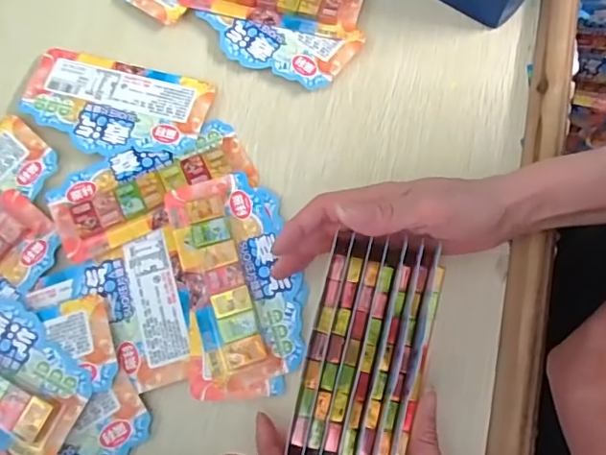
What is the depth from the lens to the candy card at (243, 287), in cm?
36.9
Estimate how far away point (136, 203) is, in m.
0.387
